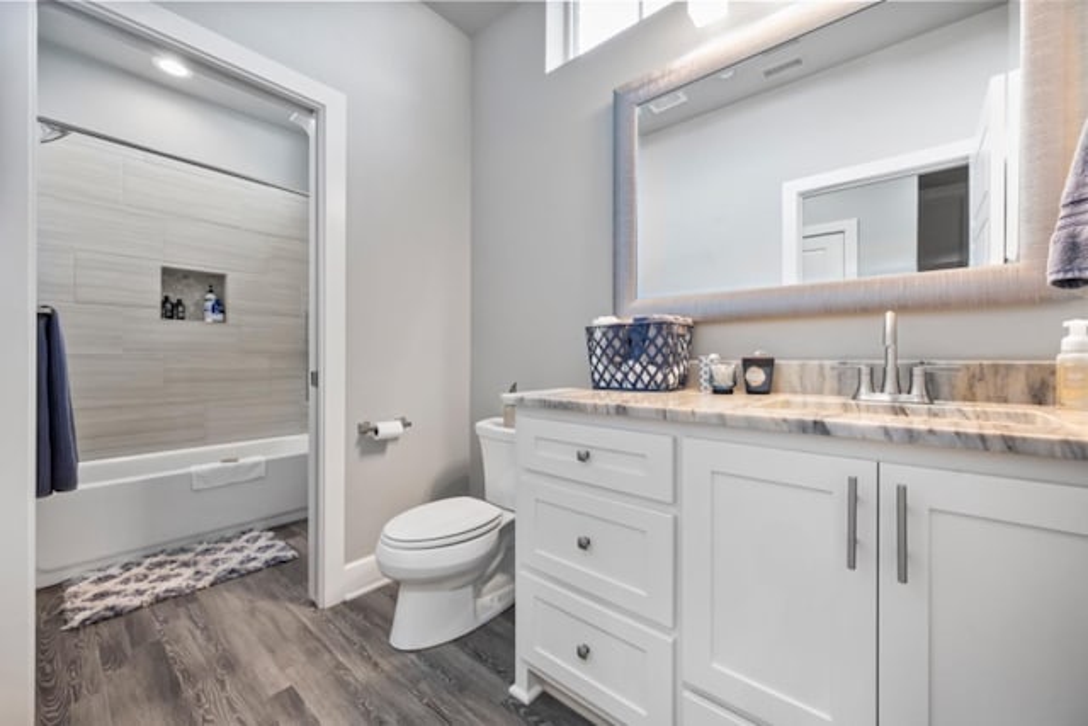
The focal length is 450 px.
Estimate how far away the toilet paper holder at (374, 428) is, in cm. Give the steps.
Edges: (357, 430), (412, 423)
Physical size: about 23.1 cm
Size in pixels = sqrt((412 - 357)^2 + (430 - 423)^2) = 55 px
Depth = focal length * physical size / size in pixels = 450 * 23.1 / 55 = 189.0 cm
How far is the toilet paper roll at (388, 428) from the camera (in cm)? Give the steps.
Edges: (373, 432), (405, 429)
Physical size: about 13.6 cm
Size in pixels = sqrt((405 - 373)^2 + (432 - 429)^2) = 32 px
Depth = focal length * physical size / size in pixels = 450 * 13.6 / 32 = 191.2 cm
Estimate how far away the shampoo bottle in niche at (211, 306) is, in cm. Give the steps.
Edges: (210, 285), (210, 323)
Physical size: about 23.5 cm
Size in pixels = 323 - 285 = 38 px
Depth = focal length * physical size / size in pixels = 450 * 23.5 / 38 = 278.3 cm
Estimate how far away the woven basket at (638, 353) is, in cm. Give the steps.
Edges: (586, 350), (691, 350)
Physical size: about 33.0 cm
Size in pixels = 691 - 586 = 105 px
Depth = focal length * physical size / size in pixels = 450 * 33.0 / 105 = 141.4 cm
